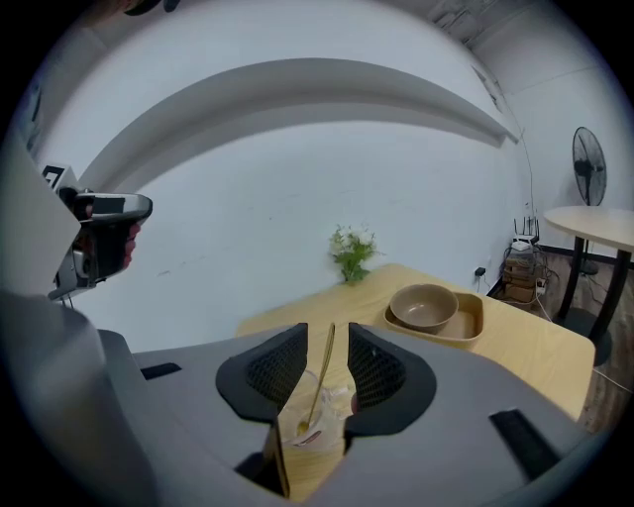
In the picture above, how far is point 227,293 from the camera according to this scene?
469 mm

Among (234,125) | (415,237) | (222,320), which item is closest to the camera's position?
(234,125)

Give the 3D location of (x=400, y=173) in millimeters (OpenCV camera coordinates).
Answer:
(340, -320, 533)

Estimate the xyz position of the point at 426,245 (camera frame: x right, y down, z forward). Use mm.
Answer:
(503, -28, 609)

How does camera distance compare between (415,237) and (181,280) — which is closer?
(181,280)

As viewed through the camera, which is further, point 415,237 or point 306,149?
point 415,237

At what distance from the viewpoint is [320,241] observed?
508 millimetres

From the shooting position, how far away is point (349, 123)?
0.463m

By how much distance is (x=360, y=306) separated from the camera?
1.351ft

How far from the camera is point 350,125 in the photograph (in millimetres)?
465

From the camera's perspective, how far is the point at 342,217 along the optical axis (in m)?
0.510

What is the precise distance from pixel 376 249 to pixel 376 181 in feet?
0.848

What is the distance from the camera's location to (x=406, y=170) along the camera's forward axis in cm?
53.7

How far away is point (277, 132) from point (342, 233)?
0.418 meters

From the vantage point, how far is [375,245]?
1.807 ft

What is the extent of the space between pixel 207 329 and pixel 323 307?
0.472m

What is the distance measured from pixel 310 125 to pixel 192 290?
72.8cm

